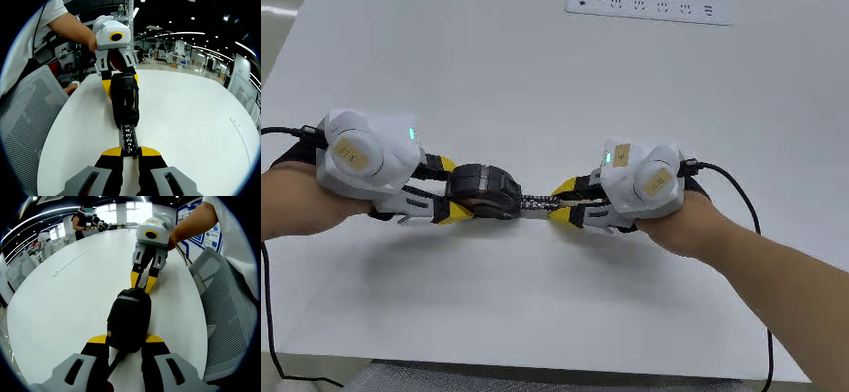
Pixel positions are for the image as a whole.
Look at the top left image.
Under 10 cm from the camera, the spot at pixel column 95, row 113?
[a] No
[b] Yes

a

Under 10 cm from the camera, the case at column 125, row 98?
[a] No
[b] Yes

a

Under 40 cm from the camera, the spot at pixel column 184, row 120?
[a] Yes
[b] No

a

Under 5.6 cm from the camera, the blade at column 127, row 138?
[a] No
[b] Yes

a

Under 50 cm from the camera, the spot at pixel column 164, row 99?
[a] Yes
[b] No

a

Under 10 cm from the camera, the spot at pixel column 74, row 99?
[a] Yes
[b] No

b

